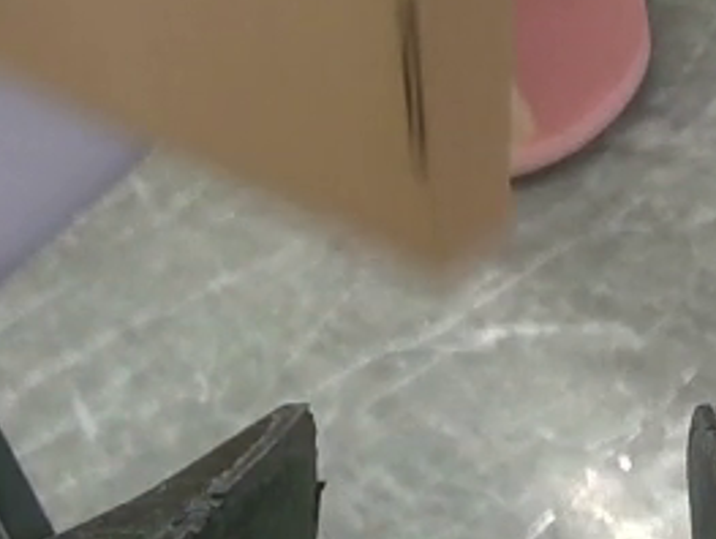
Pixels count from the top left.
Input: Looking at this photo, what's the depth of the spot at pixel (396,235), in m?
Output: It's 0.289m away.
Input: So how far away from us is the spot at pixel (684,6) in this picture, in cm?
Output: Roughly 69.0cm.
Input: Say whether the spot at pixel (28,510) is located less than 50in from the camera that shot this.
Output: yes
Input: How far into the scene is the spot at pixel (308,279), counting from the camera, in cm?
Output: Roughly 70.7cm.
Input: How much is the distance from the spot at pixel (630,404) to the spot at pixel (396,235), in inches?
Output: Close to 11.0in.
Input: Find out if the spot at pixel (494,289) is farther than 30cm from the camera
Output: yes
